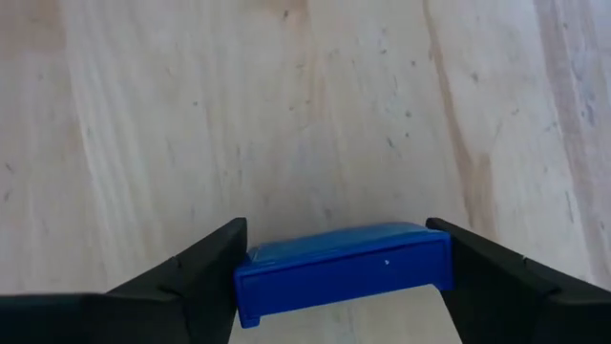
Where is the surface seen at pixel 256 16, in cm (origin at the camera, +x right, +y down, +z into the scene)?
(-1.9, -5.9, 11.5)

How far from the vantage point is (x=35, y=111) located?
0.358ft

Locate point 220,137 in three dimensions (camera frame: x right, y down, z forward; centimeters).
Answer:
(-3.2, -1.4, 11.3)

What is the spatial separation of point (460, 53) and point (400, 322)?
0.351 ft

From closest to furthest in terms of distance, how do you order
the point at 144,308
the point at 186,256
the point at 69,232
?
the point at 144,308, the point at 186,256, the point at 69,232

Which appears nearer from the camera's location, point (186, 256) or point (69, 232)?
point (186, 256)

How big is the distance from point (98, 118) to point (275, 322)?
0.098 metres

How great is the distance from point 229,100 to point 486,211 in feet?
0.352

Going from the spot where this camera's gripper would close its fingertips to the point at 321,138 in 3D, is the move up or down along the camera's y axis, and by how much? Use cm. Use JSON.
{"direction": "up", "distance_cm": 3.3}

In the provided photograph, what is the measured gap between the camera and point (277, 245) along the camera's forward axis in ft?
0.346

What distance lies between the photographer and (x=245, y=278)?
7.9 centimetres

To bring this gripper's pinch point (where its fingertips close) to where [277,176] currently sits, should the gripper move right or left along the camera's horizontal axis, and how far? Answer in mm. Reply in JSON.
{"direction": "left", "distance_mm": 21}

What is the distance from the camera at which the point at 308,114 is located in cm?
11.6

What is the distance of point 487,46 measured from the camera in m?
0.121

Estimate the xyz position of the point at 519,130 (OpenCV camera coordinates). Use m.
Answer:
(0.084, -0.018, 0.121)

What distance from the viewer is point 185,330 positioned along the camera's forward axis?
62 mm

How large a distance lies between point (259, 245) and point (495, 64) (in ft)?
0.379

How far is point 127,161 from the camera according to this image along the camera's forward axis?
0.364 ft

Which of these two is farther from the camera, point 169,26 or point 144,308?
point 169,26

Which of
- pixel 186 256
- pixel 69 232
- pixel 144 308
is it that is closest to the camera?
pixel 144 308

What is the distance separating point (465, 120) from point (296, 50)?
71 mm

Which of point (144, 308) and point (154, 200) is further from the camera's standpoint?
point (154, 200)

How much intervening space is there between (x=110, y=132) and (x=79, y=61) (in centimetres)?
2.8

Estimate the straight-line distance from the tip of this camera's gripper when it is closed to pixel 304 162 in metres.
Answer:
0.027

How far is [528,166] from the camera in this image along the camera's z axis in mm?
121

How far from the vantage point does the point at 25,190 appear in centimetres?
10.8

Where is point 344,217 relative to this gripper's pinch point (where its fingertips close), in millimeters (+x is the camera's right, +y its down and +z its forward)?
(3, -3, 7)
